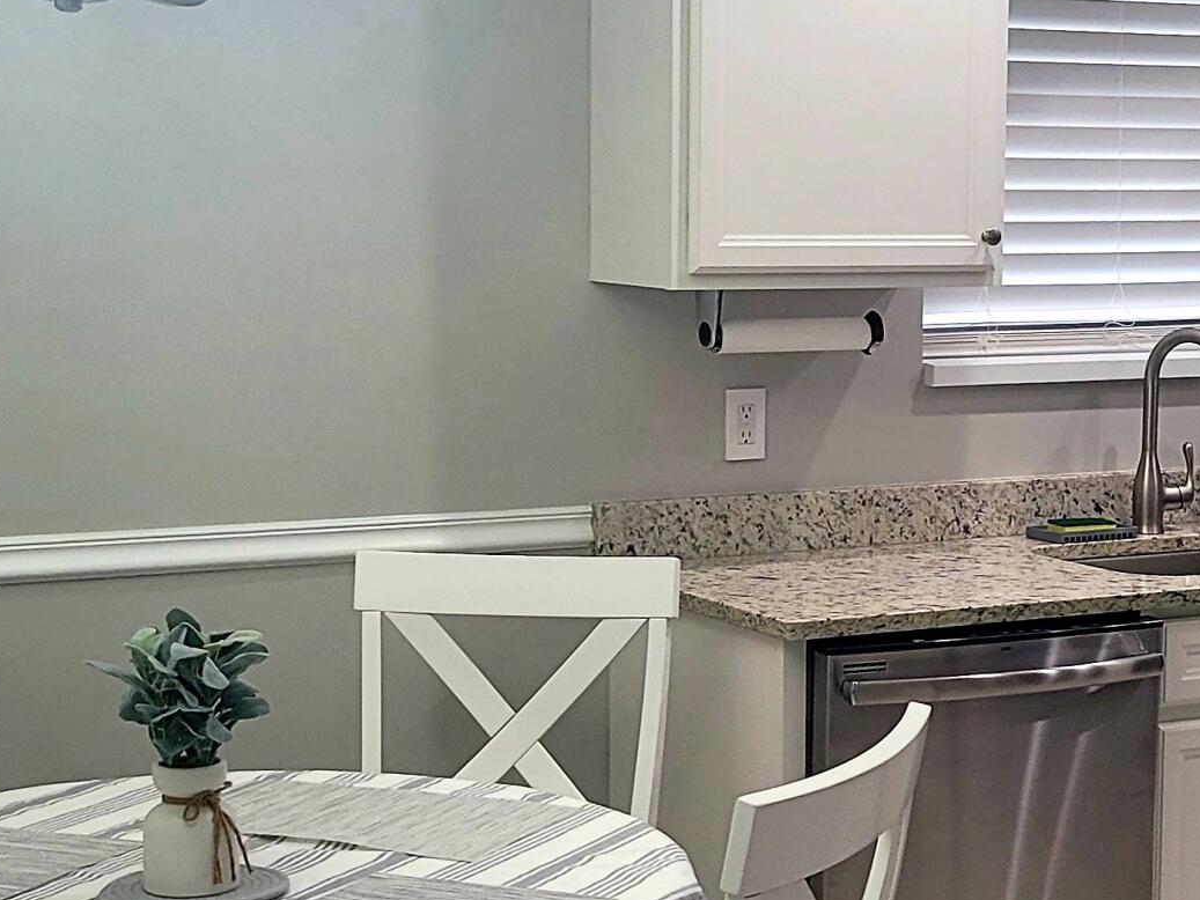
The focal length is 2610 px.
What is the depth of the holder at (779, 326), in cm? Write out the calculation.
Edges: (698, 319), (886, 330)
True span ~ 30.7 cm
Span in the image = sqrt((886 - 698)**2 + (330 - 319)**2) = 188 px
Depth = focal length * true span / span in the image = 2610 * 30.7 / 188 = 426.2 cm
